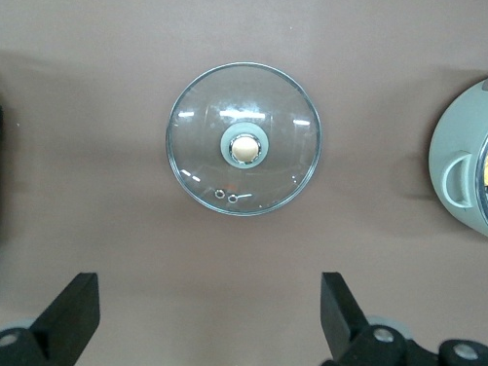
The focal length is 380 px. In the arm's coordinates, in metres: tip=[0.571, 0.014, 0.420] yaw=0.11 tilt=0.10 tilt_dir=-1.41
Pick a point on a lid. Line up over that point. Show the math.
Lid: pixel (244, 129)
Spot straight below the gripper: (226, 130)
Error right in the image ≈ 0.026 m
Error up in the image ≈ 0.001 m
Image right, in the arm's axes = (cos(yaw), sin(yaw)) = (cos(0.11), sin(0.11)) = (0.994, 0.110)
Image up, in the arm's axes = (-sin(yaw), cos(yaw)) = (-0.110, 0.994)
Move = error right · image right + error up · image up = 0.026 · (0.994, 0.110) + 0.001 · (-0.110, 0.994) = (0.026, 0.004) m
Goal = tip + move = (0.571, 0.014) + (0.026, 0.004) = (0.597, 0.018) m
Length of the move = √(0.026² + 0.004²) = 0.026 m
Lined up to begin with (within 0.02 m)? 0.026 ≥ 0.02, so no
